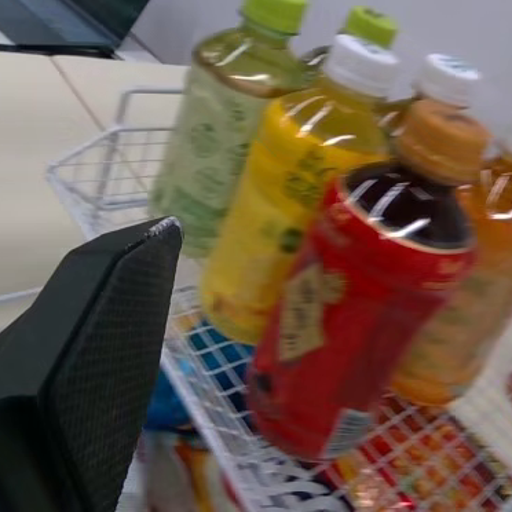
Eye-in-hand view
**Slicing the image top to bottom at a point between the lime cap at <275, 6> and the white bottle cap at <358, 65>, would the lime cap at <275, 6> be in the right or left half?**
left

**If the white bottle cap at <358, 65> slid steadily rightward across the picture while the lime cap at <275, 6> stayed put, would their side-to-side gap shrink at first?**
no

